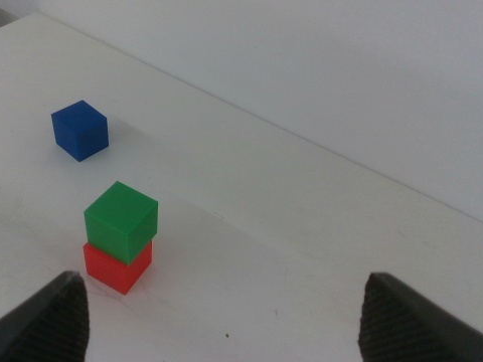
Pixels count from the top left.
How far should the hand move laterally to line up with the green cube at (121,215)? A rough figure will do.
Maybe 85 mm to the left.

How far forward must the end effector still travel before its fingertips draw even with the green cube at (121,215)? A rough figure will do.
I'd say 290 mm.

